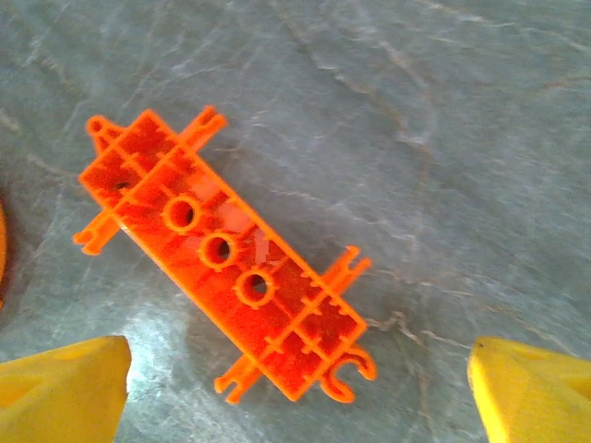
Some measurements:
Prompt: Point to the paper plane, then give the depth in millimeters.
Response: not in view

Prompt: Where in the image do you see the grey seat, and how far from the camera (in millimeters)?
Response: not in view

Prompt: Give the 3D distance separating the spot at pixel <137, 314> and the spot at pixel <469, 133>. Measure in millimeters. Just the number.
Response: 140

Prompt: Point to the long orange lego, then give the depth in millimeters.
Response: <222, 258>, 115 millimetres

